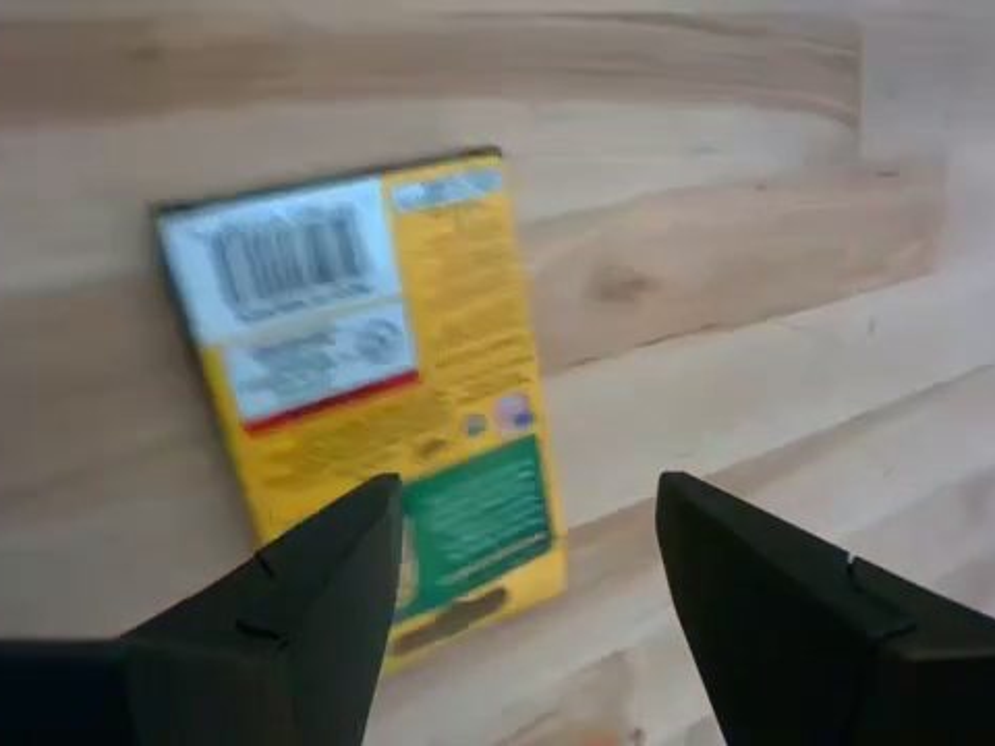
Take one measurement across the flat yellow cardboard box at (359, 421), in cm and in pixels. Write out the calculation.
Physical size ≈ 7.1 cm
Opposite edges: (227, 446), (539, 389)
Size in the image = √((539 − 227)² + (446 − 389)²) = 317 px
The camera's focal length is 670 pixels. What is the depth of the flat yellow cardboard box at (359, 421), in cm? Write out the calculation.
Distance from the camera = focal length × physical size ÷ size in the image = 670 × 7.1 ÷ 317 = 15.0 cm
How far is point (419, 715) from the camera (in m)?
0.18
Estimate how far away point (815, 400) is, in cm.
22.5
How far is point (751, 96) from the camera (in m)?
0.18
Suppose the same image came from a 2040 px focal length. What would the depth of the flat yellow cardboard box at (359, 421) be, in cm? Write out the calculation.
Distance from the camera = focal length × physical size ÷ size in the image = 2040 × 7.1 ÷ 317 = 45.7 cm
